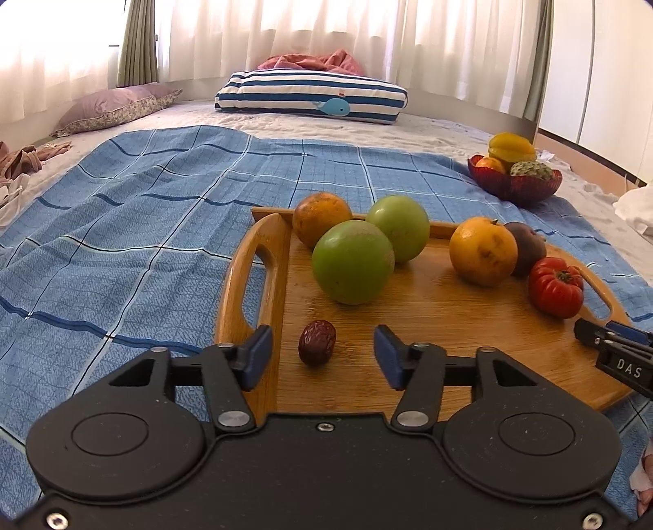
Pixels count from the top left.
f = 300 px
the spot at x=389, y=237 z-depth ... 247mm
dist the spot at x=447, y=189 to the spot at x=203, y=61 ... 1516mm
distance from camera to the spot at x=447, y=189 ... 492mm
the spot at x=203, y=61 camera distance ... 1299mm
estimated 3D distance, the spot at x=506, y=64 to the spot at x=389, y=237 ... 1791mm
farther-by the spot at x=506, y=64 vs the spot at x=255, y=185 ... 867mm
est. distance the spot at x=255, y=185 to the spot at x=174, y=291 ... 220mm
